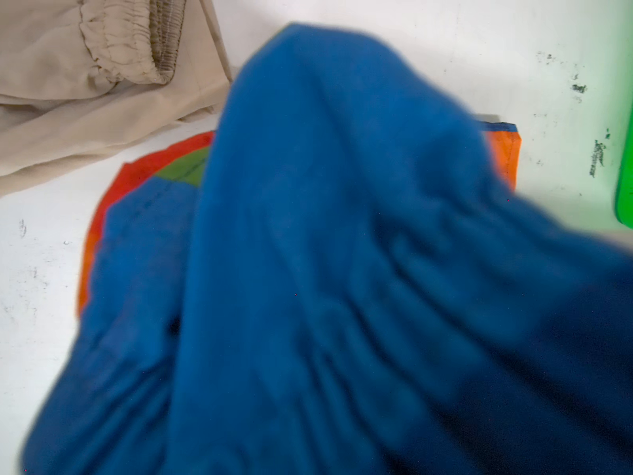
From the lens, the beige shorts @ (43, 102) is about 17 cm away.
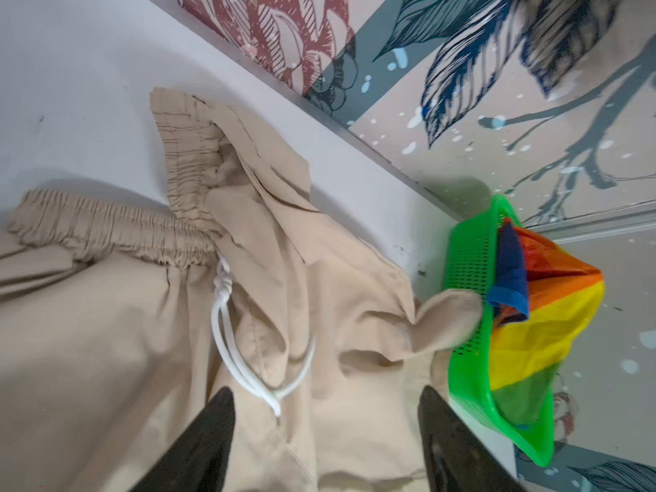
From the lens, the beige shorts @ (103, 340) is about 19 cm away.
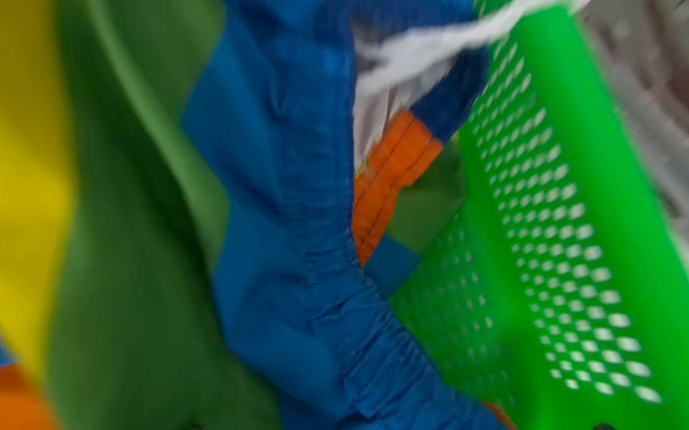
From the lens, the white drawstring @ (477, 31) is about 13 cm away.
